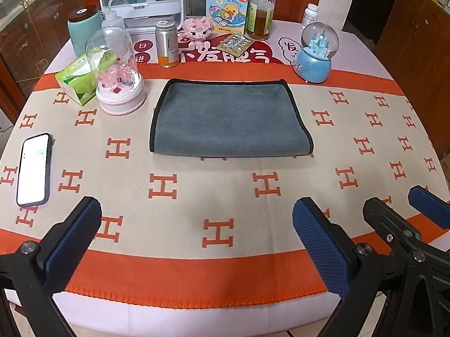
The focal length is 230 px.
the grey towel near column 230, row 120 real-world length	296 mm
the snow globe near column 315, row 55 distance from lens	476 mm
